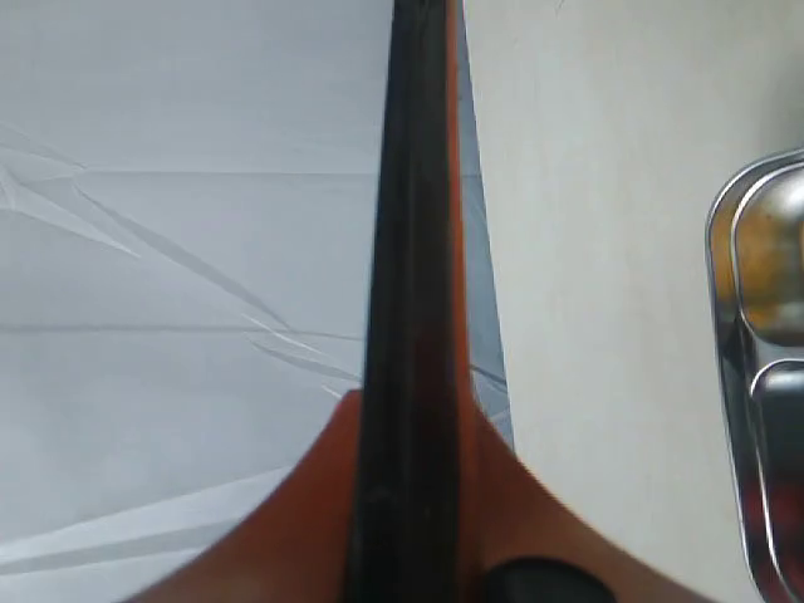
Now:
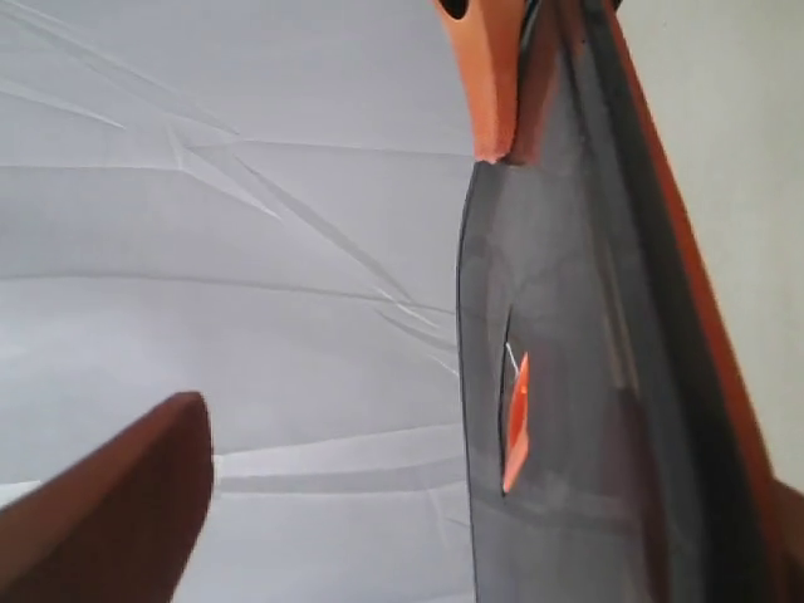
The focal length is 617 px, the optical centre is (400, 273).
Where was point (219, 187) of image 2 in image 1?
[61, 225]
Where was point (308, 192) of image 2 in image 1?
[166, 223]
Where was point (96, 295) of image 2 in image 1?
out of view
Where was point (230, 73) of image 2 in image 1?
[66, 100]
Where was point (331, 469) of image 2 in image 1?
[213, 518]
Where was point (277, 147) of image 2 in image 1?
[126, 177]
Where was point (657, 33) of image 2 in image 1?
[507, 46]
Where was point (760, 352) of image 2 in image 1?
[622, 350]
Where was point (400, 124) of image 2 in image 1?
[262, 146]
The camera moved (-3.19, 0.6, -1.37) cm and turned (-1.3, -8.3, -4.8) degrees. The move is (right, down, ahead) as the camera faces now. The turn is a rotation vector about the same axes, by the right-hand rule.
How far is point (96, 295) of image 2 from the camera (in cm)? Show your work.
In image 1: out of view, so can't triangulate
Estimated depth ≈ 52.1 cm
